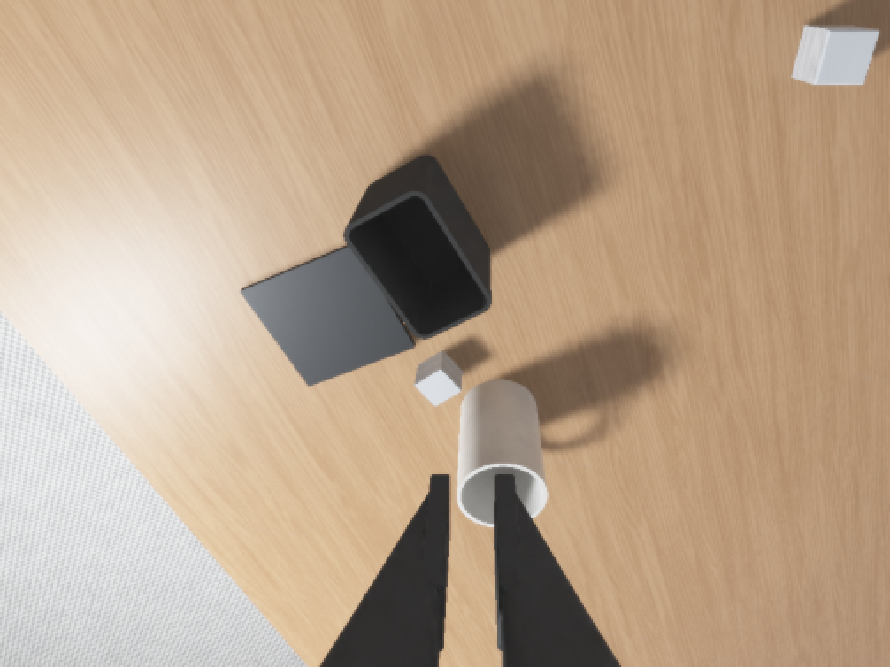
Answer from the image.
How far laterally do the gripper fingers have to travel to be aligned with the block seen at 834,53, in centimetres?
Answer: right: 21.4 centimetres
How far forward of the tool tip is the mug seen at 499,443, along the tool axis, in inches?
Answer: around 9.5 inches
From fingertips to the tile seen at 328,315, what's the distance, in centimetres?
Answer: around 33.3 centimetres
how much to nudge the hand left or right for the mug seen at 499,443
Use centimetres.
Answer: right: 1.6 centimetres
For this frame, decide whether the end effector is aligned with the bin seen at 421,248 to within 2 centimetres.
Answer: no
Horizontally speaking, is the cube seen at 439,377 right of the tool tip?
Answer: no
